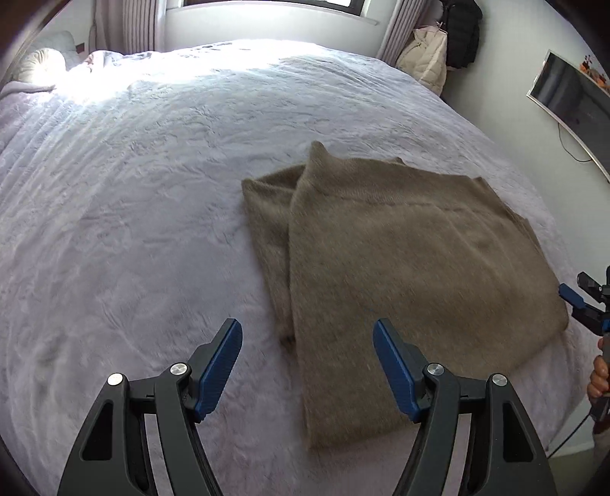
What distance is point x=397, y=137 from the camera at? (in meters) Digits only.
0.329

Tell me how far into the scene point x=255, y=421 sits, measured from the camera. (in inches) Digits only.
4.6

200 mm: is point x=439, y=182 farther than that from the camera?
Yep

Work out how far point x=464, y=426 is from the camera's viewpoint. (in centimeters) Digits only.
12.0

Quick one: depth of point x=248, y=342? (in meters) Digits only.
0.146

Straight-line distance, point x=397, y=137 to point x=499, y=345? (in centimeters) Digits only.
33.2

